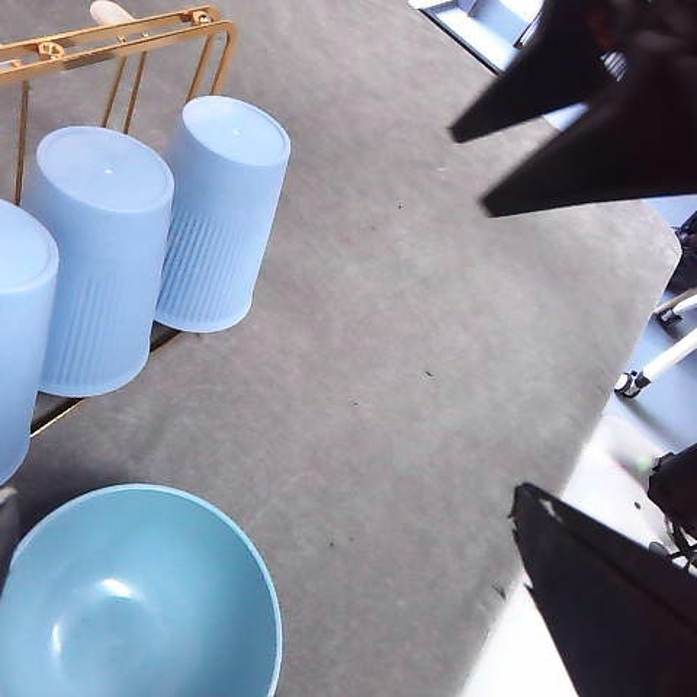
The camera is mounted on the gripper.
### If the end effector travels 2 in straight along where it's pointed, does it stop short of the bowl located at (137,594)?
yes

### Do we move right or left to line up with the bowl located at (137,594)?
left

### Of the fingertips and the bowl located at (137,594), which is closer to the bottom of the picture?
the bowl located at (137,594)

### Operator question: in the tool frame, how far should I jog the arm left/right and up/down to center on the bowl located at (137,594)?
2.5 in left, 5.8 in down

